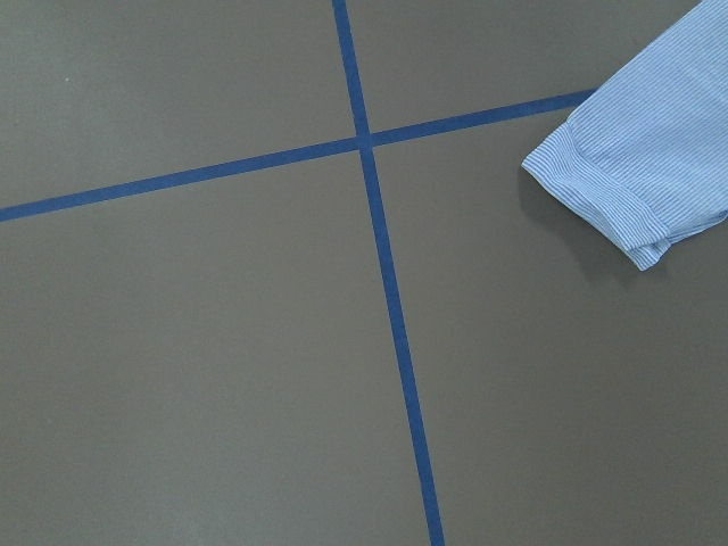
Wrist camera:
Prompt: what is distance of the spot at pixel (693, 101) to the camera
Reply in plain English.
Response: Around 37.3cm.

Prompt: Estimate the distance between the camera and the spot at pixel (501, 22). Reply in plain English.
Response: 38.8cm from the camera.

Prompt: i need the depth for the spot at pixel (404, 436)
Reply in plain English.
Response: The camera is 38.8cm from the spot at pixel (404, 436).

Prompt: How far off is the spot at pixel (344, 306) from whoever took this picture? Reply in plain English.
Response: The spot at pixel (344, 306) sits about 39.3cm away.

